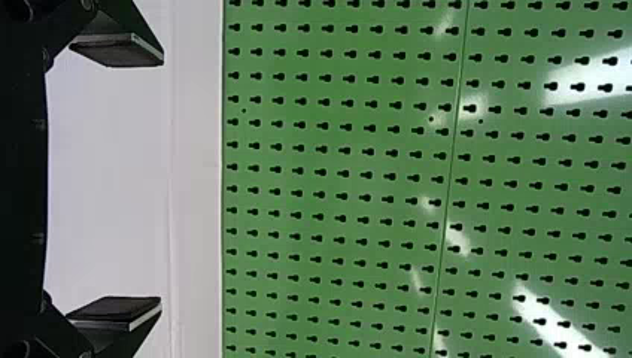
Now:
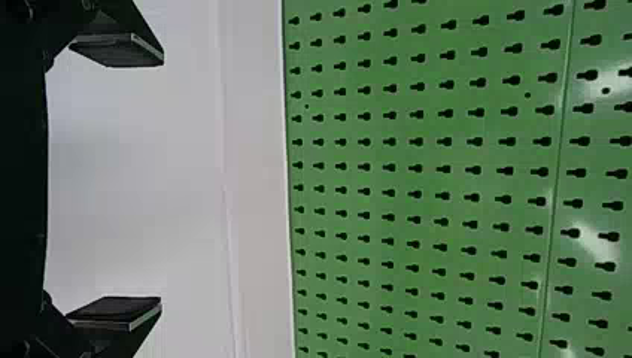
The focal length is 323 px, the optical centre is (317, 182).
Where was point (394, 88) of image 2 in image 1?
[327, 102]
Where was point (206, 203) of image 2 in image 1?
[152, 203]
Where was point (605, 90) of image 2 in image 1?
[480, 121]
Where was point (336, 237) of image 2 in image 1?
[268, 236]
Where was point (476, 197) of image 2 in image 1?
[390, 199]
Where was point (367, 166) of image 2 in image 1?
[300, 170]
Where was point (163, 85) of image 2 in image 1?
[119, 81]
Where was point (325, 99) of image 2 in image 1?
[263, 105]
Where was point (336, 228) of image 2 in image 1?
[268, 228]
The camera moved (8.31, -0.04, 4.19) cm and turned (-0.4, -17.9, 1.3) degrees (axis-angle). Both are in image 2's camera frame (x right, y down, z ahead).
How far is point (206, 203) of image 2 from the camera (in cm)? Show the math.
Same point in image 1: (152, 203)
Lens distortion: small
Corrected for the turn = (152, 203) rotated by (0.4, 17.9, -1.3) degrees = (265, 201)
Parallax in x = 265 - 206 = 59 px
Pixels from centre = 265 - 317 = -52 px
Depth = (focal length * move right - pixels from centre * move ahead) / parallax = (323 * 8.31 - (-52) * 4.19) / 59 = (2684.13 - (-217.88)) / 59 = 2902.01 / 59 = 49.2 cm
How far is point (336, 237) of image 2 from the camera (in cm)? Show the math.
Same point in image 1: (268, 236)
Lens distortion: small
Corrected for the turn = (268, 236) rotated by (0.4, 17.9, -1.3) degrees = (371, 234)
Parallax in x = 371 - 336 = 35 px
Pixels from centre = 371 - 317 = 54 px
Depth = (focal length * move right - pixels from centre * move ahead) / parallax = (323 * 8.31 - 54 * 4.19) / 35 = (2684.13 - 226.26) / 35 = 2457.87 / 35 = 70.2 cm
